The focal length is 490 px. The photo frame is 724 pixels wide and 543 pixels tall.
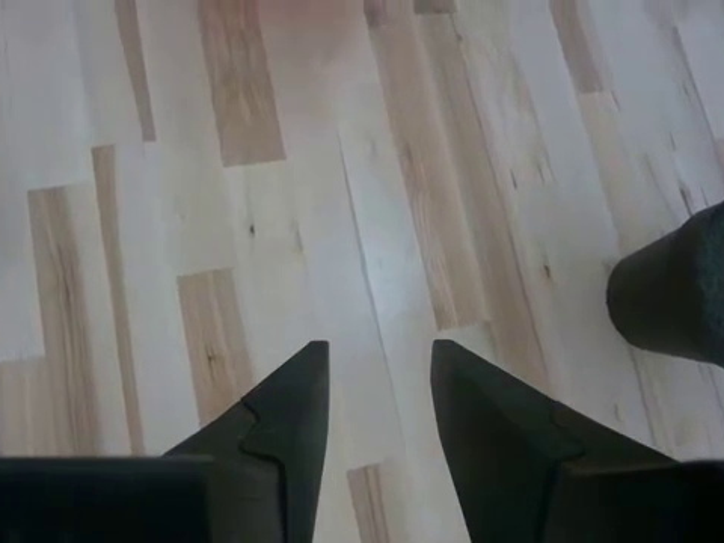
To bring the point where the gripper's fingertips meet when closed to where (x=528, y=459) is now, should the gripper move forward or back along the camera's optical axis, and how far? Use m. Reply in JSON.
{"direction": "back", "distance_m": 0.044}

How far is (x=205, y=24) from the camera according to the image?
1.209ft

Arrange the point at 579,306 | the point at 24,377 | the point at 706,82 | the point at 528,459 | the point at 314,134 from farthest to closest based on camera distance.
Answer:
the point at 706,82 > the point at 579,306 > the point at 314,134 > the point at 24,377 > the point at 528,459

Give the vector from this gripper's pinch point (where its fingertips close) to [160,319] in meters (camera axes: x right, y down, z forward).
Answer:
(-0.140, 0.013, 0.212)

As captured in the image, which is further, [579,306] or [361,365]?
[579,306]

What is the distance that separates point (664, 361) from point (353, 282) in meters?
0.266

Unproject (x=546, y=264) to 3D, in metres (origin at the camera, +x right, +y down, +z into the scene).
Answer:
(0.148, -0.005, 0.402)

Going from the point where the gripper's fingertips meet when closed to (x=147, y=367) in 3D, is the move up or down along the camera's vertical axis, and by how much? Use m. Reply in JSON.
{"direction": "down", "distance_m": 0.044}

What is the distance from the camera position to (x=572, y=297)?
401 mm

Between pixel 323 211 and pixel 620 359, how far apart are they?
26.5cm

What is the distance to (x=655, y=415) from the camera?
0.399m

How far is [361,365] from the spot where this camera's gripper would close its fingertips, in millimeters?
245

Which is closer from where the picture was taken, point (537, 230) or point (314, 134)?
point (314, 134)

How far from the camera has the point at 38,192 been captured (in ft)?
1.040

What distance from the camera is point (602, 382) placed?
1.293 feet

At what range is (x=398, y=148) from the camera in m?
0.389

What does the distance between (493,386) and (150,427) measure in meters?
0.288

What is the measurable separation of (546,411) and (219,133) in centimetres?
33.4

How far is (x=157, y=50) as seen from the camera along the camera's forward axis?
355 millimetres

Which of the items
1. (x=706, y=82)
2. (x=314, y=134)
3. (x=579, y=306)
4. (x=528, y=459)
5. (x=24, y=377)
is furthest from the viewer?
(x=706, y=82)

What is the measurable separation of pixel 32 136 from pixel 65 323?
132 millimetres

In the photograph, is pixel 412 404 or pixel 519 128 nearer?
pixel 412 404

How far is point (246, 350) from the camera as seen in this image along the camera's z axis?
33.2cm

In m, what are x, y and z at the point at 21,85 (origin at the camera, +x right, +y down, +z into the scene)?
(-0.237, -0.130, 0.327)

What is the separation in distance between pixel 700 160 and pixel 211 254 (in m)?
0.439

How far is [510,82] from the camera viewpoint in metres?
0.426

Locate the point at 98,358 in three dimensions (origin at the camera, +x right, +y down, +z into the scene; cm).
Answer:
(-17.1, 5.6, 30.8)
